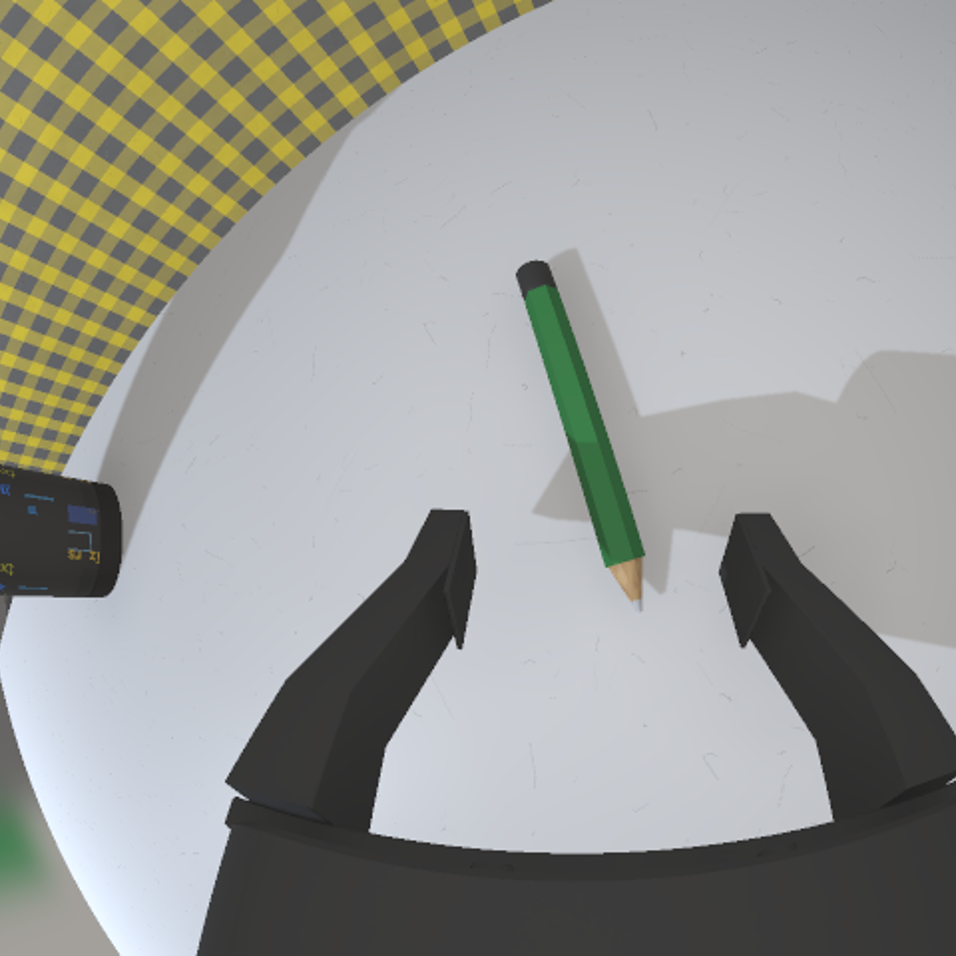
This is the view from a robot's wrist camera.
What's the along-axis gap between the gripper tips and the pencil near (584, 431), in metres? about 0.025 m
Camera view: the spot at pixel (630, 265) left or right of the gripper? right
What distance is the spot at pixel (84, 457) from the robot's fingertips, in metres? about 0.346 m
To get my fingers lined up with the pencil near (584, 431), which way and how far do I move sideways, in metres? 0.004 m left
